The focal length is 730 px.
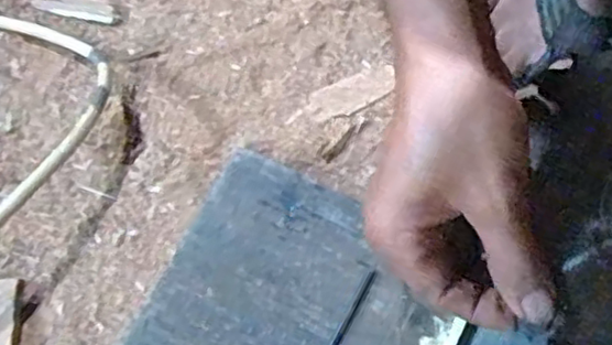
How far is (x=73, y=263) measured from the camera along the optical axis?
0.519 metres

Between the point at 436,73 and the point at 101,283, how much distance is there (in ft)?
1.009

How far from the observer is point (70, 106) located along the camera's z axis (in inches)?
21.87

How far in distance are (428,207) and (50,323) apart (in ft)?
1.023

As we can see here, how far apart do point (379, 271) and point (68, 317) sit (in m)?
0.212

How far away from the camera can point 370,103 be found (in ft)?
1.673

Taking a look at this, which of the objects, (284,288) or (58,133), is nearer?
(284,288)

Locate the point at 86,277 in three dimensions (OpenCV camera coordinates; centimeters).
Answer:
(-14.4, 7.1, 51.6)

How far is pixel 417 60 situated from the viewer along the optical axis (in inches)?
12.14

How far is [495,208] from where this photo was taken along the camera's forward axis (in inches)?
11.53

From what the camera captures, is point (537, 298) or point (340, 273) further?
point (340, 273)

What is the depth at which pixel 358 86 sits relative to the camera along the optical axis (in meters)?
0.519

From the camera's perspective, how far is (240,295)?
1.512ft

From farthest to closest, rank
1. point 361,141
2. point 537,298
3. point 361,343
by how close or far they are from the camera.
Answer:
point 361,141 → point 361,343 → point 537,298

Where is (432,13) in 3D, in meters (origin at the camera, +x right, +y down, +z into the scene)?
(0.054, -0.067, 0.303)

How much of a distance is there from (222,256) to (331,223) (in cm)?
7.1

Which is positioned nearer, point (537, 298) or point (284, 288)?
point (537, 298)

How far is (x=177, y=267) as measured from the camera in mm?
470

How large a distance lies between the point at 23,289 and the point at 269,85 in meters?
0.214

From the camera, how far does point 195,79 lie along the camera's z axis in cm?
55.3

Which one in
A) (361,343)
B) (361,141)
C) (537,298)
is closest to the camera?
(537,298)

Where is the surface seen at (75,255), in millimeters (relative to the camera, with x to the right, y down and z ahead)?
(-152, 56, 521)

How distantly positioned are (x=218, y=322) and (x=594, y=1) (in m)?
0.317
